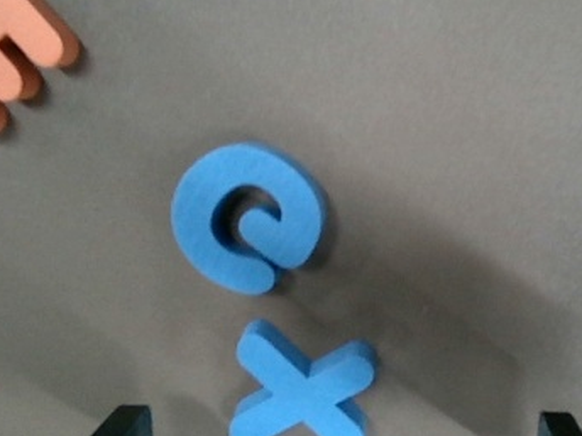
Measured from the camera, the closer of the spot at pixel x=60, y=359 and the spot at pixel x=117, y=27 is the spot at pixel x=117, y=27.
The picture puts the spot at pixel x=481, y=151 at a depth of 14 cm.
Relative to the camera, the spot at pixel x=361, y=298 sits at a depth of 15 cm.
The spot at pixel x=26, y=9 is at a depth of 14 cm.
The spot at pixel x=26, y=9 and the spot at pixel x=361, y=298 are 9 cm apart.
